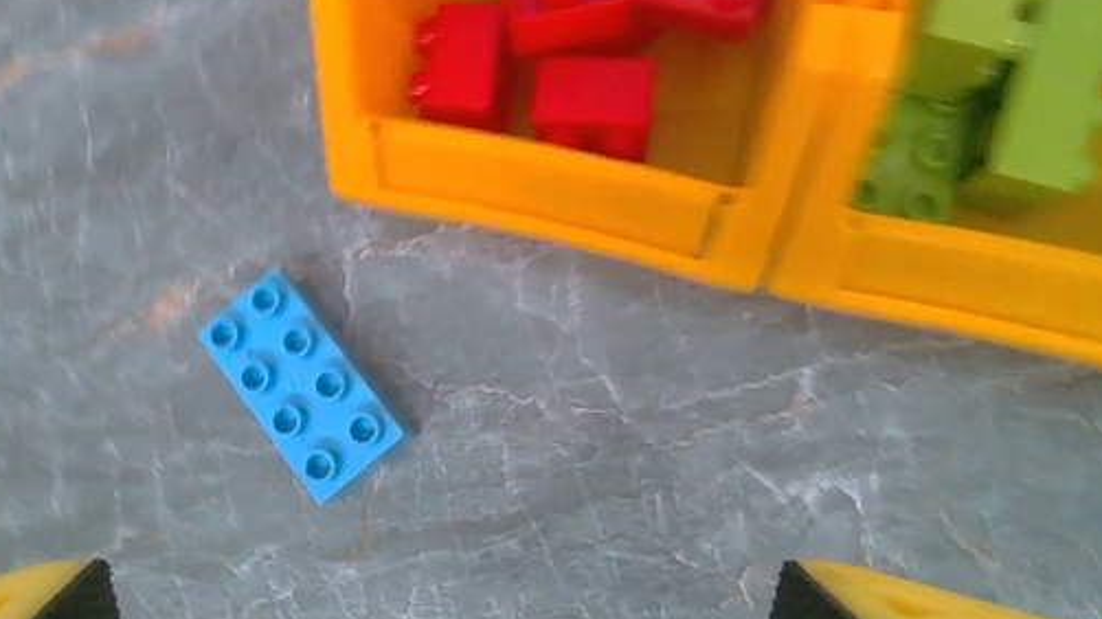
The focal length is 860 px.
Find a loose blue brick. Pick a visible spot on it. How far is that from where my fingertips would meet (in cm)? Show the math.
Where the fingertips would meet: at (442, 600), depth ≈ 9.3 cm
Loose blue brick: at (301, 385), depth ≈ 24.6 cm
Ahead = object depth - fingertip depth = 24.6 - 9.3 = 15.3 cm
Right of the fingertips ≈ -4.0 cm
Down from the fingertips ≈ -0.4 cm
Straight-line distance = √(ahead² + right² + down²) = √(15.3² + (-4.0)² + (-0.4)²) = 15.8 cm
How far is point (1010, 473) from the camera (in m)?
0.23
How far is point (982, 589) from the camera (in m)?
0.22
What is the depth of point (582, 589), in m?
0.24
